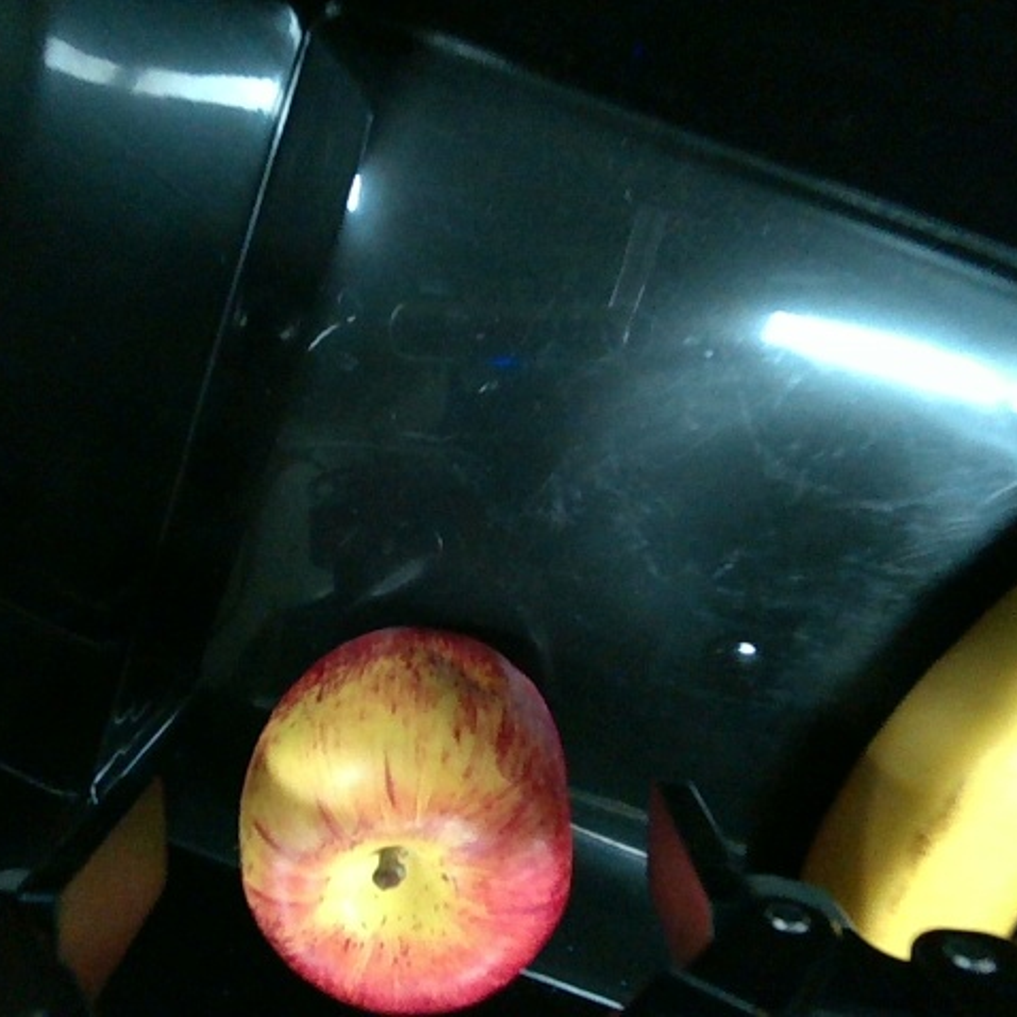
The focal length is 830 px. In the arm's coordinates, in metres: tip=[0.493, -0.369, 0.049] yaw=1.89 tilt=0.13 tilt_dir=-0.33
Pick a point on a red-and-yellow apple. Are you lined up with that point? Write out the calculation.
Red-and-yellow apple: pixel (405, 847)
Going straight down, the gripper lands at: (406, 827)
Error right in the image ≈ 0.002 m
Error up in the image ≈ 0.003 m
Image right, in the arm's axes = (cos(yaw), sin(yaw)) = (cos(1.89), sin(1.89)) = (-0.314, 0.949)
Image up, in the arm's axes = (-sin(yaw), cos(yaw)) = (-0.949, -0.314)
Move = error right × image right + error up × image up = 0.002 × (-0.314, 0.949) + 0.003 × (-0.949, -0.314) = (-0.003, 0.001) m
Goal = tip + move = (0.493, -0.369) + (-0.003, 0.001) = (0.490, -0.368) m
Length of the move = √((-0.003)² + 0.001²) = 0.003 m
Lined up (within 0.02 m)? 0.003 < 0.02, so yes
